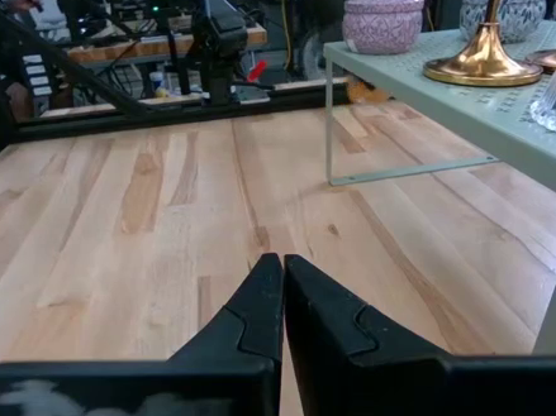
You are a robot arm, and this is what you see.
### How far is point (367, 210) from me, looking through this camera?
Seen from the camera, point (367, 210) lies at a depth of 41.4 cm.

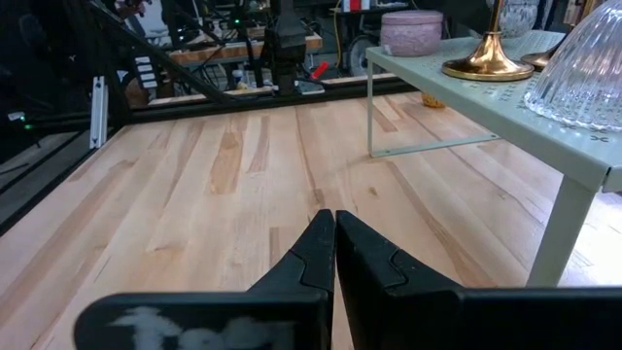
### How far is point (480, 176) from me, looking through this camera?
Seen from the camera, point (480, 176) lies at a depth of 39.1 cm.

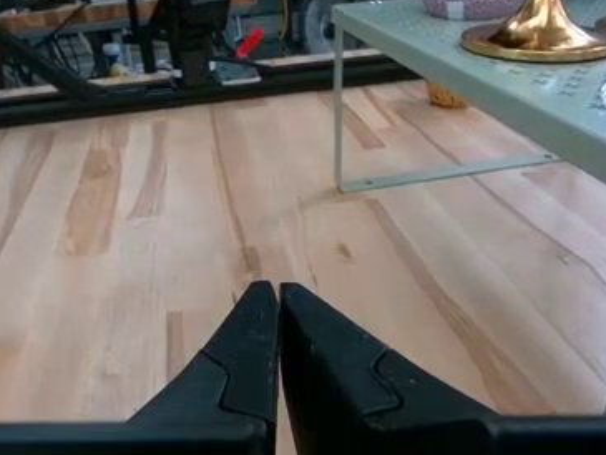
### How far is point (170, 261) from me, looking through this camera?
Seen from the camera, point (170, 261) lies at a depth of 38.1 cm.

